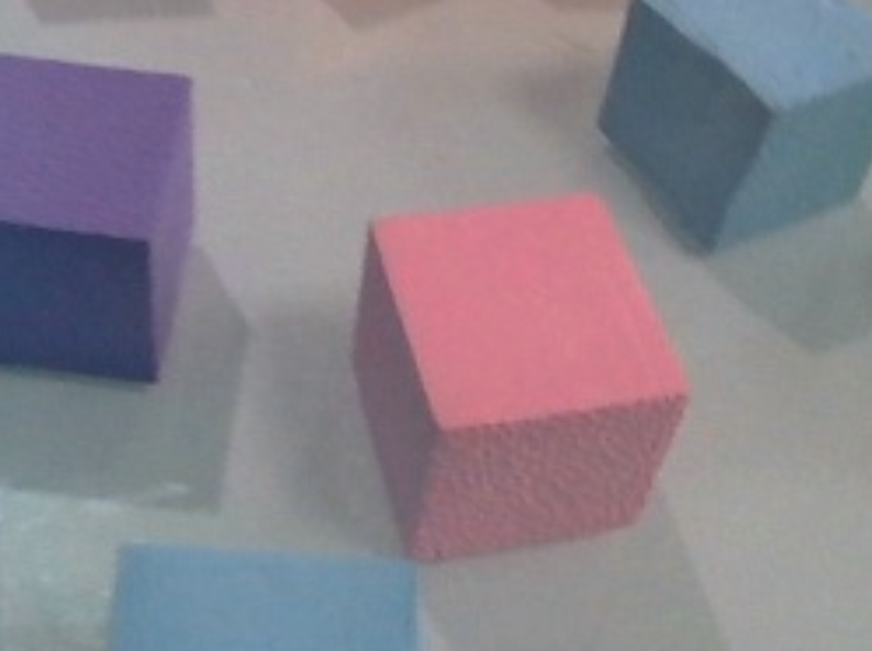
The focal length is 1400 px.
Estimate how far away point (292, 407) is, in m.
0.373
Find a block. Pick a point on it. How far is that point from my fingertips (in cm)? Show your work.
Where the fingertips would meet: at (394, 416), depth: about 10.2 cm
Block: at (520, 365), depth: about 30.9 cm
Forward = object depth - fingertip depth = 30.9 - 10.2 = 20.7 cm
Right of the fingertips: about 4.6 cm
Down from the fingertips: about 3.2 cm
Straight-line distance = sqrt(forward^2 + right^2 + down^2) = sqrt(20.7^2 + 4.6^2 + 3.2^2) = 21.4 cm
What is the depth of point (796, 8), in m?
0.405
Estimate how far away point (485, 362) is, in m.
0.309
